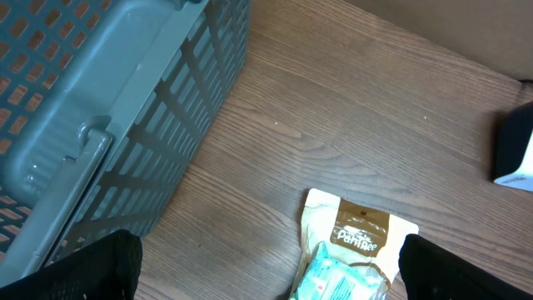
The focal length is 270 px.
Prompt: If this photo were mirrored left to right, would the part of the grey plastic basket located at [121, 67] end up on the left half?
Response: no

Prompt: Swiping the beige snack pouch away from the gripper: right or left, from the camera's view?
Response: right

